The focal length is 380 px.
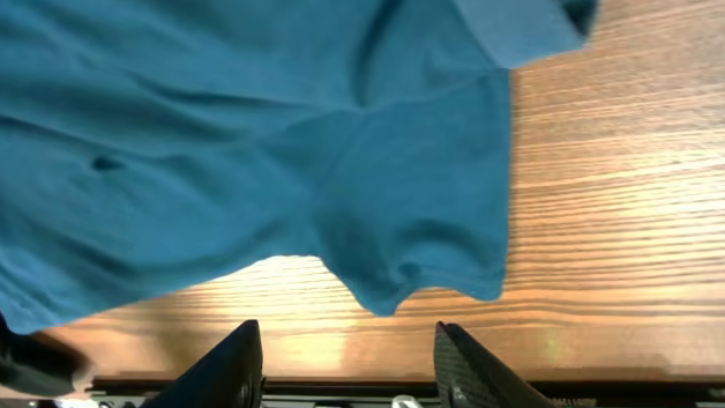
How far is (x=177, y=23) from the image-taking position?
0.784 feet

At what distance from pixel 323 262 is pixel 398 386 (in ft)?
0.621

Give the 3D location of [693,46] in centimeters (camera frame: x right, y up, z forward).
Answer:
(17.8, 8.4, 20.2)

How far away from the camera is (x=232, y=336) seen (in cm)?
8.1

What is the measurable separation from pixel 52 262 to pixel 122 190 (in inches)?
6.61

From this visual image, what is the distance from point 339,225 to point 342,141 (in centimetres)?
7.4

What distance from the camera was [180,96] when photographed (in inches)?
10.62

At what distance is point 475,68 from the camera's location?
0.733ft

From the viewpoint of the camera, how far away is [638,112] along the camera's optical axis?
0.224m

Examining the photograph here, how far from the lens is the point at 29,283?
42.4 centimetres

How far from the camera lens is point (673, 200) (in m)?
0.250

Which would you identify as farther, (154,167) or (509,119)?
(154,167)

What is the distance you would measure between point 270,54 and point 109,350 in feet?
1.595

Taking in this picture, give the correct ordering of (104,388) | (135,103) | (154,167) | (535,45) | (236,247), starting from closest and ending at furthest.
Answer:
(535,45)
(135,103)
(154,167)
(236,247)
(104,388)

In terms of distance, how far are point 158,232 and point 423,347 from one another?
0.282 metres

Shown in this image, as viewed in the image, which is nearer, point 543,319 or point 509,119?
point 509,119

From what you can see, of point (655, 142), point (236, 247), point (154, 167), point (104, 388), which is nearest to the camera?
point (655, 142)

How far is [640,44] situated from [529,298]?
0.666 ft

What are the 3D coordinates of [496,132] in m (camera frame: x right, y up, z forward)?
(0.088, 0.047, 0.244)

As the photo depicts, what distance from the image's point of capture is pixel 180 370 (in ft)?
1.621

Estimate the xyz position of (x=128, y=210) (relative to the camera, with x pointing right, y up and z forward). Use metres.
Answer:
(-0.219, -0.007, 0.346)

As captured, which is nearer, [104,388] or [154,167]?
[154,167]

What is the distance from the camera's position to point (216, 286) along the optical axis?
1.259 feet
